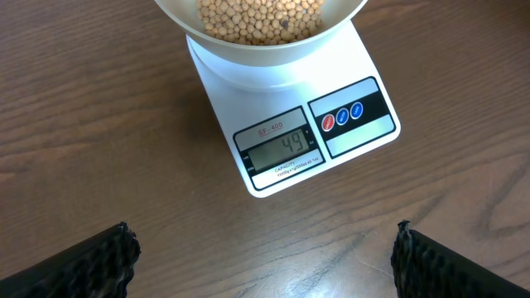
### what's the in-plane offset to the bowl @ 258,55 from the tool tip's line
0.005 m to the left, 0.051 m up

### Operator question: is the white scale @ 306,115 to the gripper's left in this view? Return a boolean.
False

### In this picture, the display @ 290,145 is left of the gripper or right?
Right

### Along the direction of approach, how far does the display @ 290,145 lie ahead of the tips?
0.147 m

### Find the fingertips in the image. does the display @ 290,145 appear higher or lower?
Higher

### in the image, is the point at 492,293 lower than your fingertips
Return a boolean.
True

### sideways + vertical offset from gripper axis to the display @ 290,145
0.021 m to the right, 0.031 m down

